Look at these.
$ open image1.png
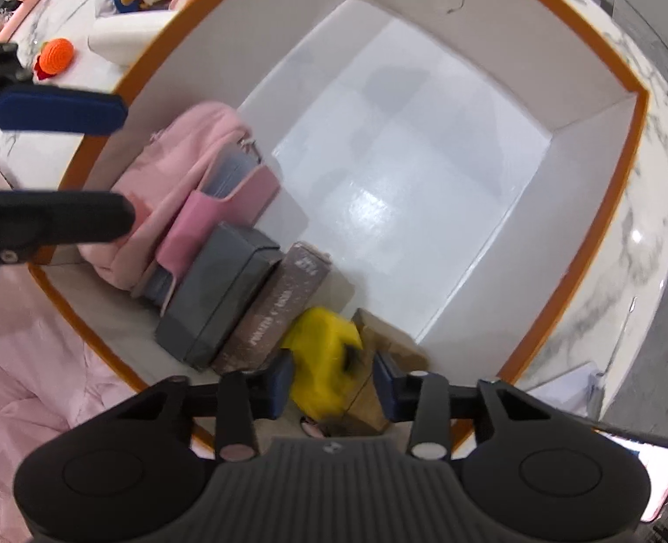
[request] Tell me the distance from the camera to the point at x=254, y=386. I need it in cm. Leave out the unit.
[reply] 9.4
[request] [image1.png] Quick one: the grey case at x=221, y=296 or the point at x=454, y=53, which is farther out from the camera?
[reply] point at x=454, y=53
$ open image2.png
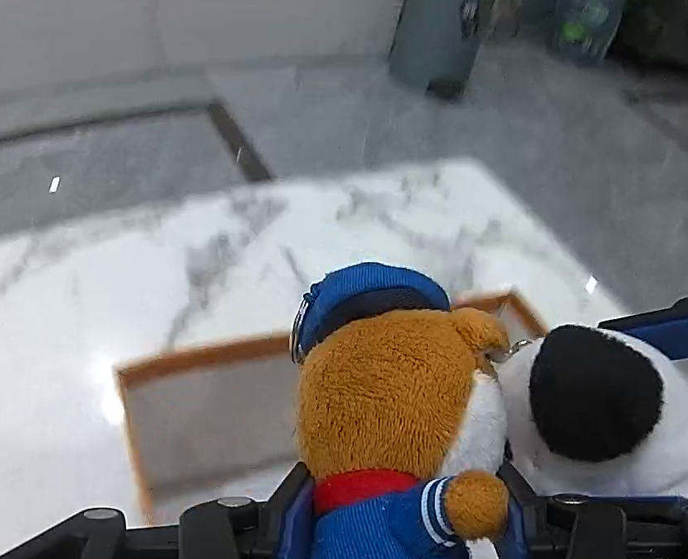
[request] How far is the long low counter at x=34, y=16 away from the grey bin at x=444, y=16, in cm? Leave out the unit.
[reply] 108.8
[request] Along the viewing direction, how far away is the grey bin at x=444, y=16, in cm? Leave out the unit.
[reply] 161.7
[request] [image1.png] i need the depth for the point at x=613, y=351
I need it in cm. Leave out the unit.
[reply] 19.5
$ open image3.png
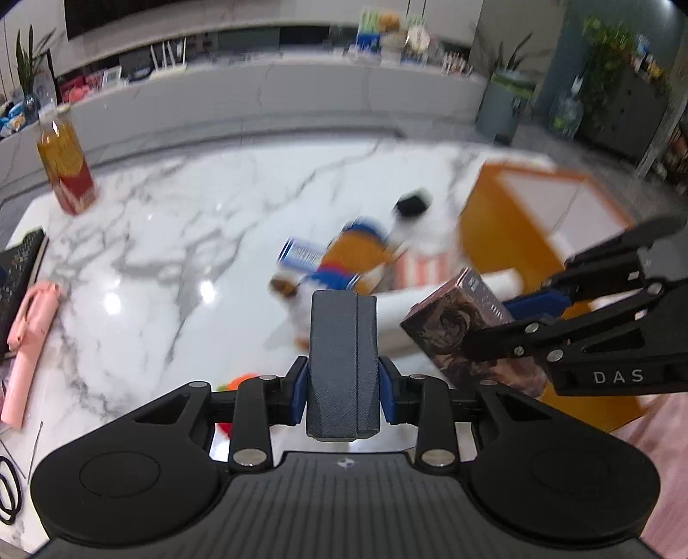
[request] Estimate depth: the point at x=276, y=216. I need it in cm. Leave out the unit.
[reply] 38.5
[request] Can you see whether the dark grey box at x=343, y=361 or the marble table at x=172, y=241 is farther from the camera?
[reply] marble table
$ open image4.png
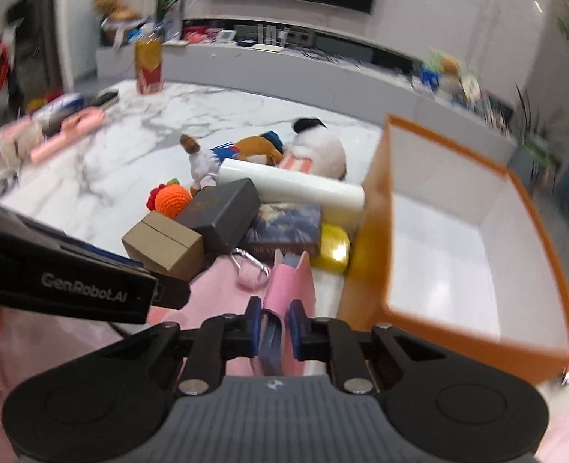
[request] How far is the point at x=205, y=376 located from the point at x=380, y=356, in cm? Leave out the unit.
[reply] 5.2
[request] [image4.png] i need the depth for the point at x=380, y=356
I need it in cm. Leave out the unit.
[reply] 7.6
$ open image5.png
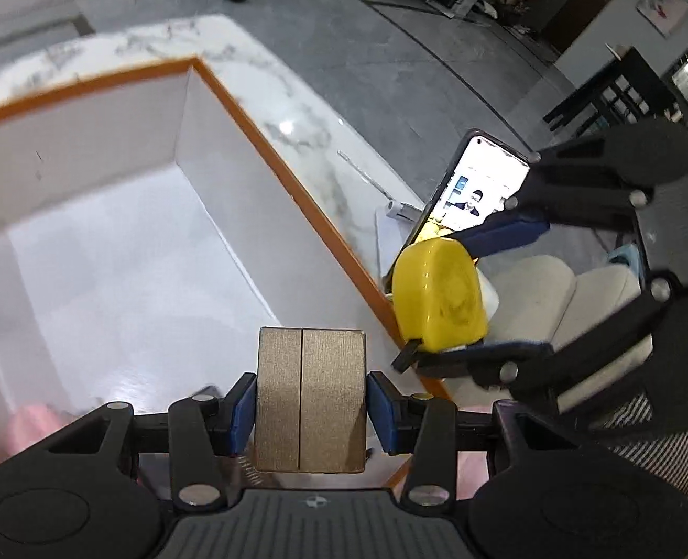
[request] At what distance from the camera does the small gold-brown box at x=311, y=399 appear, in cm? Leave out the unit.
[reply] 12.6
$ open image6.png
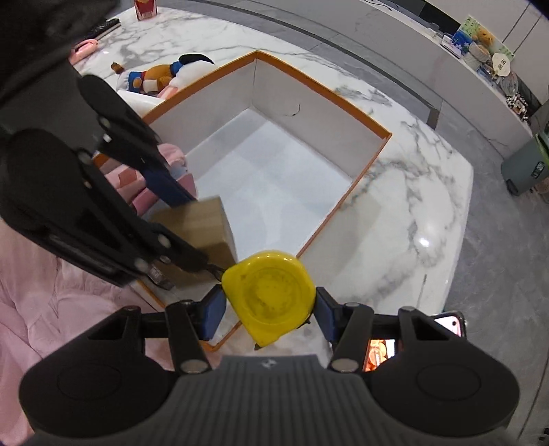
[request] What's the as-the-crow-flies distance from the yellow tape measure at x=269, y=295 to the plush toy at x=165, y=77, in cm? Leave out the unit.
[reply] 38.4
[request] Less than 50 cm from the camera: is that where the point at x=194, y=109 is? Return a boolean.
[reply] True
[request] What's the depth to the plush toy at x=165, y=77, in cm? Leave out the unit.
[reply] 31.8
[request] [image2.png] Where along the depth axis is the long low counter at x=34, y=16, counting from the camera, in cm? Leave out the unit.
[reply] 129.1
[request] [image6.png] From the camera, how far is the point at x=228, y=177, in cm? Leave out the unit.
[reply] 32.4
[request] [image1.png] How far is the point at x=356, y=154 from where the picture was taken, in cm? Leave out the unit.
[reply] 20.2
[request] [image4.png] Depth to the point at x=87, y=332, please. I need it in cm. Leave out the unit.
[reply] 21.4
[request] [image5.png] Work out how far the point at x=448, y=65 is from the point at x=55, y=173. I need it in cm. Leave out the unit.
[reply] 216.2
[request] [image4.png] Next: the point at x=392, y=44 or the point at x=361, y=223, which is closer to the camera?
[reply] point at x=361, y=223
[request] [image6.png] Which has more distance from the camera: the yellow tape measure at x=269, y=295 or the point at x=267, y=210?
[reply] point at x=267, y=210
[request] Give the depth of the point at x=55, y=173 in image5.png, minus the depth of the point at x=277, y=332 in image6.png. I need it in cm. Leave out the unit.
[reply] 9.2
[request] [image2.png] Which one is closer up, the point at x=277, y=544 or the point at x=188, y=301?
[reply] point at x=277, y=544
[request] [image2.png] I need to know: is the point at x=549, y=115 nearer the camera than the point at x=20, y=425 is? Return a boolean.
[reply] False
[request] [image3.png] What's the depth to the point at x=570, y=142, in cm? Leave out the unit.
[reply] 203.7
